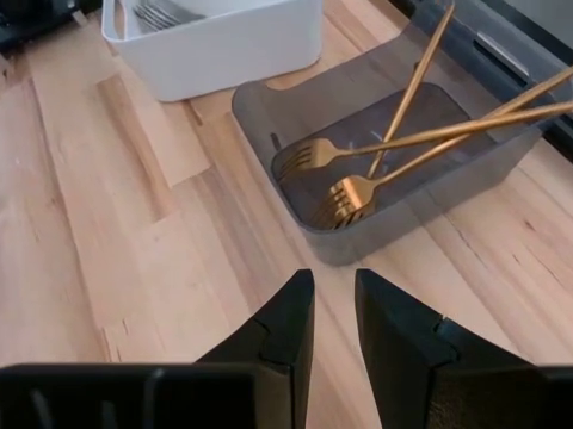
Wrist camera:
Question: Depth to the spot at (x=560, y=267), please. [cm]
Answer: 26.1

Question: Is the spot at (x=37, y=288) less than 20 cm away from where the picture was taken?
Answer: Nope

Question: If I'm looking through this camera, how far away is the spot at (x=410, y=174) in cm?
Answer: 28.8

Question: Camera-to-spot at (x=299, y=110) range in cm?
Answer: 31.9

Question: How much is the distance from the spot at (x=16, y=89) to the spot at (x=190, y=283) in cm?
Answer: 33.6

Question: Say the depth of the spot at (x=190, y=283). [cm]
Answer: 30.4

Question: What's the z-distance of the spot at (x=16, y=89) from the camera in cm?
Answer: 44.9

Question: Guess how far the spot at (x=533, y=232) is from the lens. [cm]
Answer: 27.5

